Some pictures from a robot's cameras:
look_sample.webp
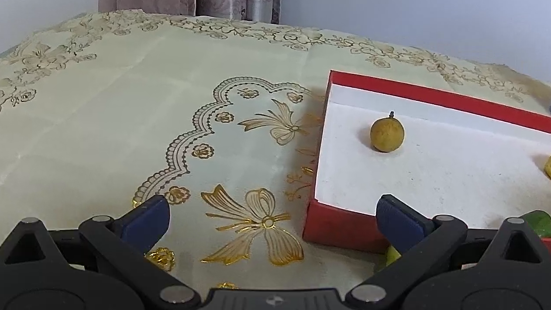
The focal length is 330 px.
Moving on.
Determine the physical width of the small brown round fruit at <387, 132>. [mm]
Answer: 31
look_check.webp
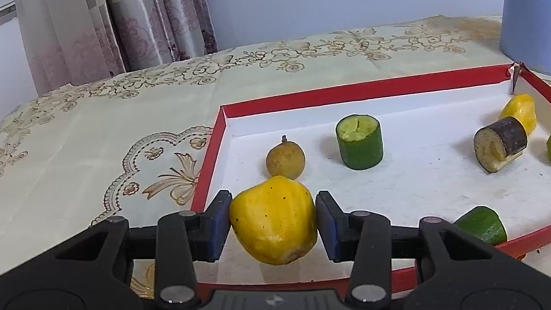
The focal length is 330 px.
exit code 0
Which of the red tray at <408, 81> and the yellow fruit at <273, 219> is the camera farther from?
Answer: red tray
